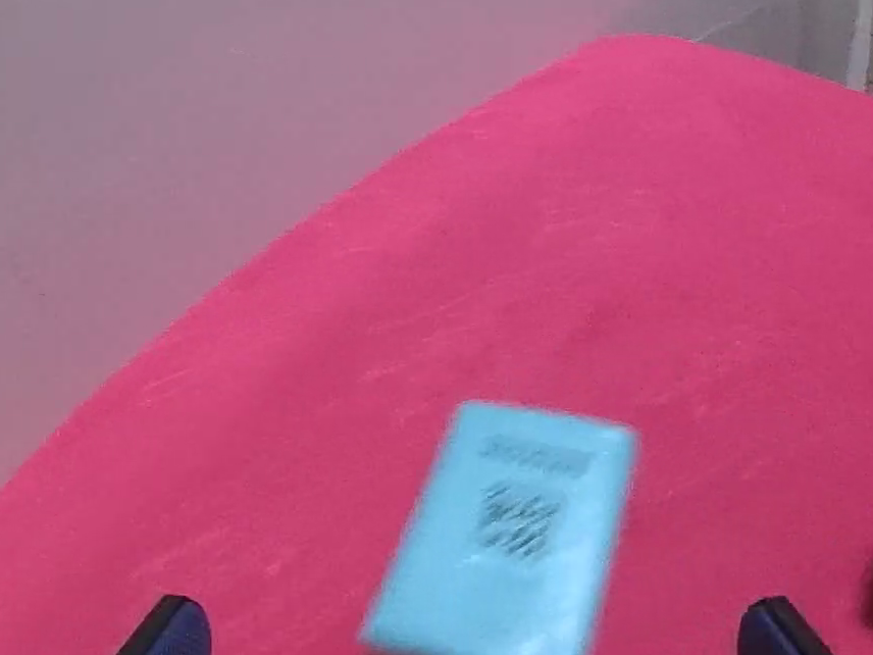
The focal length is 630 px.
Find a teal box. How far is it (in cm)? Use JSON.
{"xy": [493, 589], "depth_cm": 13.6}
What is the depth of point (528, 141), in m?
0.311
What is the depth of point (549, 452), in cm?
15.6
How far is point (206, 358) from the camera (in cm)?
23.3
